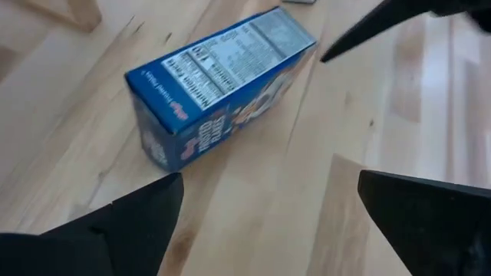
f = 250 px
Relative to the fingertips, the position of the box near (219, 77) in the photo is higher.
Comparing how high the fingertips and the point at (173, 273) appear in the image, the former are higher.
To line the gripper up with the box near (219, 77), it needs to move 2.6cm left.
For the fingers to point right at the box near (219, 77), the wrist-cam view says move up.
